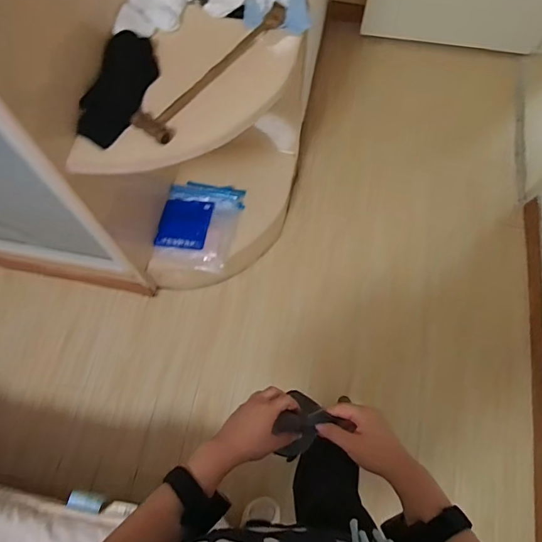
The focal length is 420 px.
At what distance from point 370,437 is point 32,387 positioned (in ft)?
4.692

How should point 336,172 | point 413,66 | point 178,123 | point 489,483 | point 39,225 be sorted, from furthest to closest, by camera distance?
point 413,66 > point 336,172 > point 39,225 > point 489,483 > point 178,123

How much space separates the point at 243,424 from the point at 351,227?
3.932 feet

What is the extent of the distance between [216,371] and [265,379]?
0.173 meters

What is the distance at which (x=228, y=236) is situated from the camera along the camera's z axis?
1480 mm

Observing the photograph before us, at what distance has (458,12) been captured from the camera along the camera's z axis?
1.855 m

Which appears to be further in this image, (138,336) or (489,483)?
(138,336)

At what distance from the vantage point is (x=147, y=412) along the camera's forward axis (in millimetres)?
1438

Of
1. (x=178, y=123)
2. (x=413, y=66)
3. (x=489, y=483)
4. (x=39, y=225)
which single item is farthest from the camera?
(x=413, y=66)

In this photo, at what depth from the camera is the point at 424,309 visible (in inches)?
59.46

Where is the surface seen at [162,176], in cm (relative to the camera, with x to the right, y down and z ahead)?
(-37.3, -32.5, 147.0)

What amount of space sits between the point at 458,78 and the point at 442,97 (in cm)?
11.4

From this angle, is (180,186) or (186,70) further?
(180,186)

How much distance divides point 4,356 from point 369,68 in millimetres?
2002

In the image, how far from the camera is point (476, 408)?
138.6 centimetres

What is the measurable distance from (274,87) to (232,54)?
125 millimetres

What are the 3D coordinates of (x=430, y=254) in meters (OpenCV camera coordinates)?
(0.605, -0.064, 1.610)

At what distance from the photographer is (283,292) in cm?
156.5

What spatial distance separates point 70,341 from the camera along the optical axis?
1578mm

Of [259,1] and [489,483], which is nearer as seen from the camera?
[259,1]

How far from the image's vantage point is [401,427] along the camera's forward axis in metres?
1.403

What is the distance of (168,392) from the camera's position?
1451 mm

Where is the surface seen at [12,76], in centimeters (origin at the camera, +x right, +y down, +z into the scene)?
(-52.1, -39.3, 86.3)
